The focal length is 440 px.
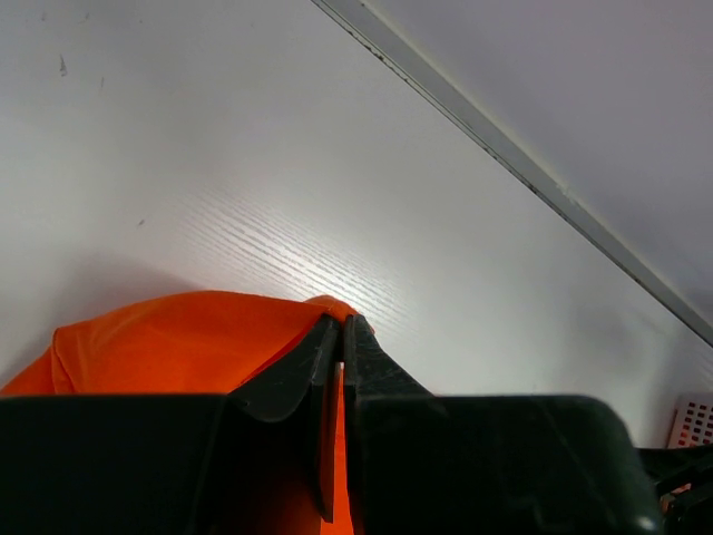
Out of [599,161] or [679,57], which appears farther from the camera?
[599,161]

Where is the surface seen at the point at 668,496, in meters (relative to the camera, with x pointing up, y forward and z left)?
(-0.187, 0.362, -0.259)

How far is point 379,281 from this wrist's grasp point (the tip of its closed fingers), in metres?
0.203

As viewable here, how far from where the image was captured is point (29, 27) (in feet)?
0.767

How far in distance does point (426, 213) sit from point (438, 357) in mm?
126

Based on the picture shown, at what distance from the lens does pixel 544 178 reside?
457 mm

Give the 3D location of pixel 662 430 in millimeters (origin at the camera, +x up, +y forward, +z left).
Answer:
(-212, 582, -409)

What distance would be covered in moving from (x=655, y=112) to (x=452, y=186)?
0.543 feet

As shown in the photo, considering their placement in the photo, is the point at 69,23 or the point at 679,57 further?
the point at 679,57

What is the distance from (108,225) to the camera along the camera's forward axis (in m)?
0.256

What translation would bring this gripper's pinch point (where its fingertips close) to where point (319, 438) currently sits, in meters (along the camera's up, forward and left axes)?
(-0.015, -0.066, 0.002)

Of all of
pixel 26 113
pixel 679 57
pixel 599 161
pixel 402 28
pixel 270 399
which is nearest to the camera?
pixel 270 399

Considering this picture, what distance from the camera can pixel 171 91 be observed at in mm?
269

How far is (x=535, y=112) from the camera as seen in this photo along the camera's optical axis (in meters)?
0.393

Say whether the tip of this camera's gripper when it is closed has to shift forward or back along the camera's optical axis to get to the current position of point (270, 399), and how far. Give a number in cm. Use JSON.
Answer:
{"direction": "back", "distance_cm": 7.4}

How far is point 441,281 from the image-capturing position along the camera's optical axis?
0.383 metres

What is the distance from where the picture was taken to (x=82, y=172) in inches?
9.79

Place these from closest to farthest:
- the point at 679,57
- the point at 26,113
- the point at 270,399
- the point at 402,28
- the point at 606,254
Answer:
1. the point at 270,399
2. the point at 26,113
3. the point at 679,57
4. the point at 402,28
5. the point at 606,254

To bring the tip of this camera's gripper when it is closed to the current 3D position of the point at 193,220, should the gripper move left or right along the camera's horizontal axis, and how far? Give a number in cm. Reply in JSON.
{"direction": "left", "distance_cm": 10.1}

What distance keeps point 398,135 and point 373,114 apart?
27mm

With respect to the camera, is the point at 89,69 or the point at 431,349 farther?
the point at 431,349

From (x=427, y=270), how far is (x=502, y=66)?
0.590 ft

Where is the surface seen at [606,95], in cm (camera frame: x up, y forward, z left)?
(14.2, 34.4, -19.7)

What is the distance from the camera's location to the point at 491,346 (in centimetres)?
41.6

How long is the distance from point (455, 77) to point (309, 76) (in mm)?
144

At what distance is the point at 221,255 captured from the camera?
11.39 inches

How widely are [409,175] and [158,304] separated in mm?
219
